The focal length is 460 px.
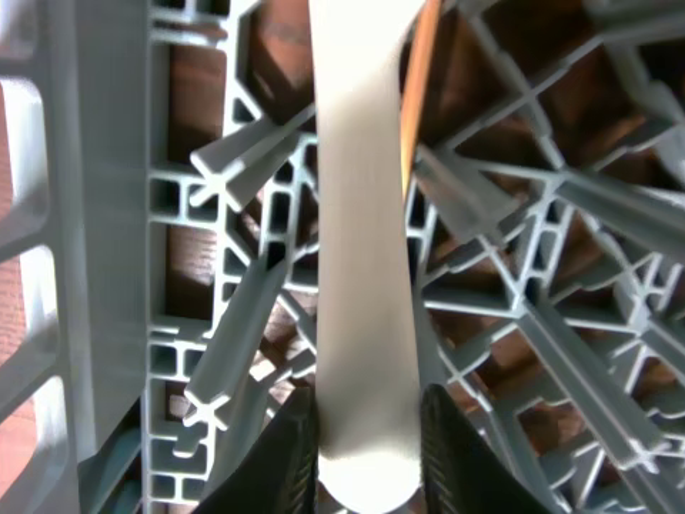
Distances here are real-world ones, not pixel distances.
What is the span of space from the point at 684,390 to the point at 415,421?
170mm

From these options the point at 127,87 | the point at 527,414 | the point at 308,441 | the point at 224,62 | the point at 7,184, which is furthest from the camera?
the point at 527,414

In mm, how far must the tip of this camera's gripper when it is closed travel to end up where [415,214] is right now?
93

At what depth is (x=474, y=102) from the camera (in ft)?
0.533

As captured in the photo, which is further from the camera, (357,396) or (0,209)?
(0,209)

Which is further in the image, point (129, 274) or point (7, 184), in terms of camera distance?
point (7, 184)

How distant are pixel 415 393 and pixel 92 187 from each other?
4.13 inches

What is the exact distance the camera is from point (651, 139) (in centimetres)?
15.1

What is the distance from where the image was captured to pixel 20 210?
0.378 ft

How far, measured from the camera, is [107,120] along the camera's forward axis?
0.444ft

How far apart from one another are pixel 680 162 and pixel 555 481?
143 mm

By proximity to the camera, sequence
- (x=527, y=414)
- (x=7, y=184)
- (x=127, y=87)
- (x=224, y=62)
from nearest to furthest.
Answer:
(x=127, y=87)
(x=224, y=62)
(x=7, y=184)
(x=527, y=414)

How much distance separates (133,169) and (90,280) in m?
0.038

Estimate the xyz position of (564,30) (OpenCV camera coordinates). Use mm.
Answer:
(77, -78, 154)

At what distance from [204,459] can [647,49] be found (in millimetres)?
239

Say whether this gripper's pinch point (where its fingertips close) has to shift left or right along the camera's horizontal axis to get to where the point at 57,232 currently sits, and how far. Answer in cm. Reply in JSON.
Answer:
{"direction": "left", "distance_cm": 7.9}

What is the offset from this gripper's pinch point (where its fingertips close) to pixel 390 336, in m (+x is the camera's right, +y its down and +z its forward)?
(0.004, -0.018, 0.003)

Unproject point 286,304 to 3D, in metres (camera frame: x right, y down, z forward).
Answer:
(-0.021, 0.018, 0.180)

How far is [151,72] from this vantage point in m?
0.153

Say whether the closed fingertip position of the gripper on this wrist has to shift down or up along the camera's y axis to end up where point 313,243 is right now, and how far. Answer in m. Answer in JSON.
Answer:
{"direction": "up", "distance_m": 0.039}

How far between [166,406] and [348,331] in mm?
144

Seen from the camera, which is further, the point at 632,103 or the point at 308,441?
the point at 632,103

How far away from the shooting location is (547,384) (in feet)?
0.646

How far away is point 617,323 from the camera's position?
0.178 m

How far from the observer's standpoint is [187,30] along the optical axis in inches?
5.90

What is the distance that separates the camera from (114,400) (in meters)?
0.166

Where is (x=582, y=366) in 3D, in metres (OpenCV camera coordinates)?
(0.074, 0.034, 0.137)
